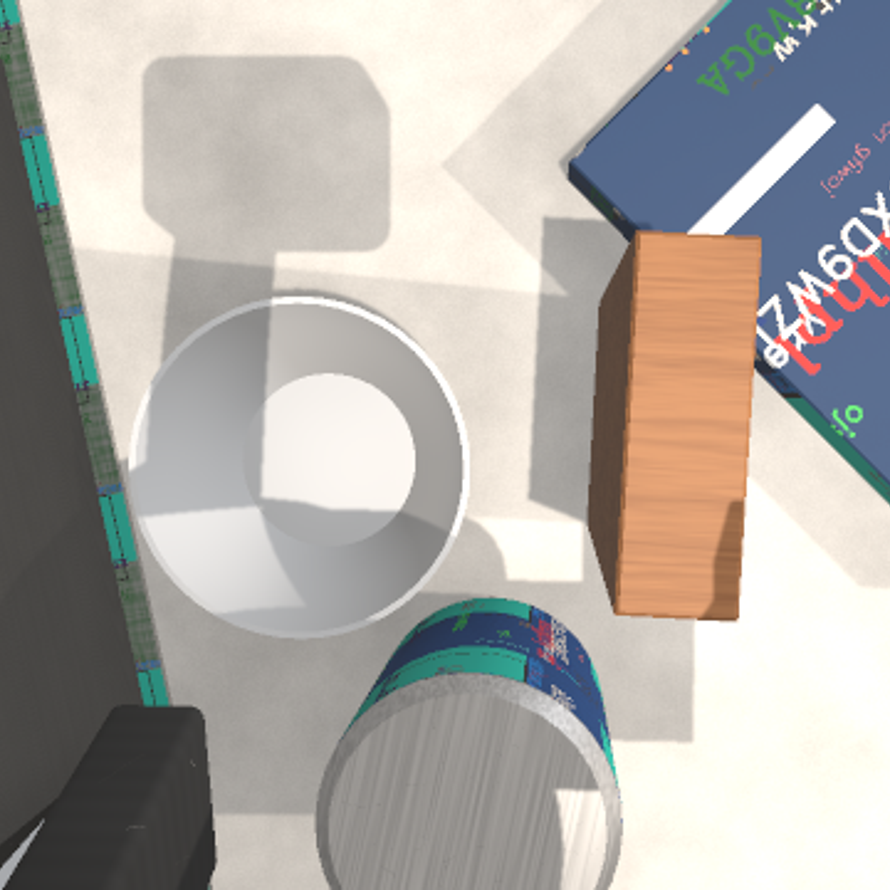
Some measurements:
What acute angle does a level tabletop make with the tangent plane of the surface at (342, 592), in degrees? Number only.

66

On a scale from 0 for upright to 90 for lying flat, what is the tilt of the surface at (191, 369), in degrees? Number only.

21

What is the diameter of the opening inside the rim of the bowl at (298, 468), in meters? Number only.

0.096

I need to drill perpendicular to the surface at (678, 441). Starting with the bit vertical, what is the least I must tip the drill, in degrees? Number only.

0

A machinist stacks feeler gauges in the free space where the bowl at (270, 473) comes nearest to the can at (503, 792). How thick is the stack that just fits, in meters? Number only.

0.011

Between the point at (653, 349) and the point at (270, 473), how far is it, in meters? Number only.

0.194

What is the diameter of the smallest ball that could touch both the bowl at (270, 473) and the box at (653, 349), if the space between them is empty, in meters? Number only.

0.036

